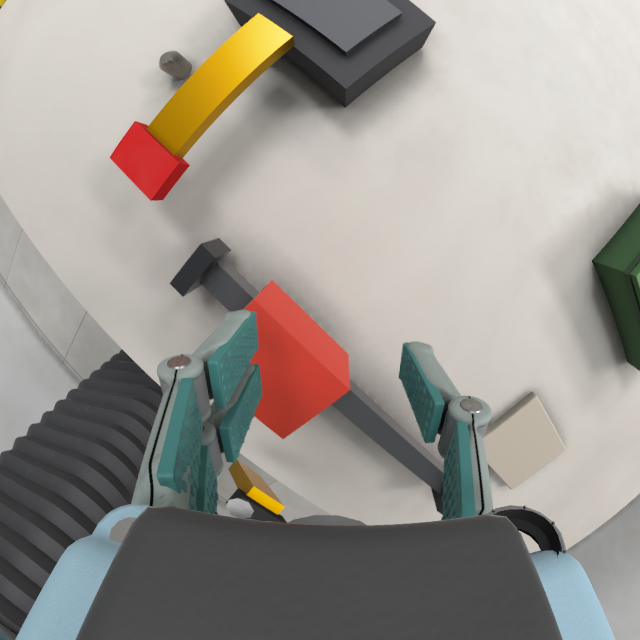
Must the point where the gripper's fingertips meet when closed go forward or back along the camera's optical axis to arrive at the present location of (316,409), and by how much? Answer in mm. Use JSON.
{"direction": "forward", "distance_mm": 98}

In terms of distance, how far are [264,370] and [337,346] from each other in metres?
0.072

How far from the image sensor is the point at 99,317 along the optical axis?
321 mm

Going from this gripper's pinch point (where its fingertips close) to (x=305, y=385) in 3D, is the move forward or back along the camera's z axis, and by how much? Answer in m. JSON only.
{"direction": "forward", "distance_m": 0.091}

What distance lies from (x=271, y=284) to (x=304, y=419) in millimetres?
106

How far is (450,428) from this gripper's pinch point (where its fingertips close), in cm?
5.5

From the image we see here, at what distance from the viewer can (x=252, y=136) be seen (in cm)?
25.0

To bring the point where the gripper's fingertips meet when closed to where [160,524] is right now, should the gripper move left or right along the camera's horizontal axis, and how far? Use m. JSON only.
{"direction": "left", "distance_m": 0.016}

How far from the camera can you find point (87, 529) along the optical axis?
312 millimetres

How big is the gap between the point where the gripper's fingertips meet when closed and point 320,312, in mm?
175

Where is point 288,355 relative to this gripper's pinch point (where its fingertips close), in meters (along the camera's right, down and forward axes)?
(-0.025, 0.001, 0.084)

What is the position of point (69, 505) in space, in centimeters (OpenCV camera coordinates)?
(-36.9, 27.4, 31.8)

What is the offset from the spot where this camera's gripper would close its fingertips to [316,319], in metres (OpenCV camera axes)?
(-0.007, -0.024, 0.175)

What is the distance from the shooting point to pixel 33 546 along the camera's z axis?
0.230m

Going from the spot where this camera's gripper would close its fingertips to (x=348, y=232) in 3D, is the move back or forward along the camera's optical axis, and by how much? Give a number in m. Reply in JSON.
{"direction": "forward", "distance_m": 0.146}

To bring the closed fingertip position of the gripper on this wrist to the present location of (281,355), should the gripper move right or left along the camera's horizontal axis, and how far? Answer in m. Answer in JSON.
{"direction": "left", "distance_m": 0.030}

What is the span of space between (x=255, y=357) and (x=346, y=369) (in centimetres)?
7.1

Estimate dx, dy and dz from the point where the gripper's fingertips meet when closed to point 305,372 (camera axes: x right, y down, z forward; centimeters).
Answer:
(-1.4, 1.3, 8.8)

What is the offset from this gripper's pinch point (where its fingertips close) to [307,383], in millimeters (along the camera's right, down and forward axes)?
(-13, 21, 91)

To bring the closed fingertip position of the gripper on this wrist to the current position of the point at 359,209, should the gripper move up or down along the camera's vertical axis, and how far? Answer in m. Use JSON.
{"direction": "up", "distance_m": 0.119}
